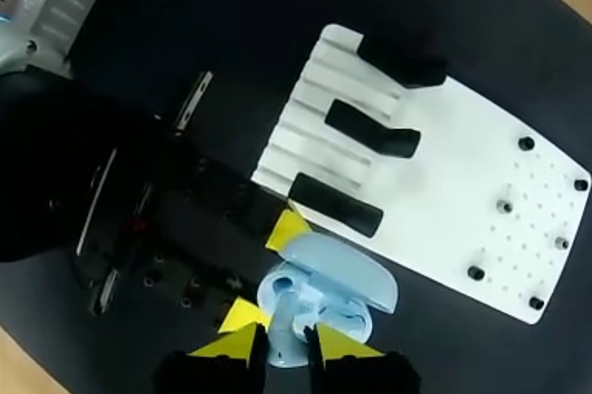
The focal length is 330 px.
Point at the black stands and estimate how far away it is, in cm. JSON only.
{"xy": [368, 131], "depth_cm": 22.8}
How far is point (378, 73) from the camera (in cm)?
24.3
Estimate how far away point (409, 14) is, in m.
0.242
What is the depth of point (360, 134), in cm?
22.9
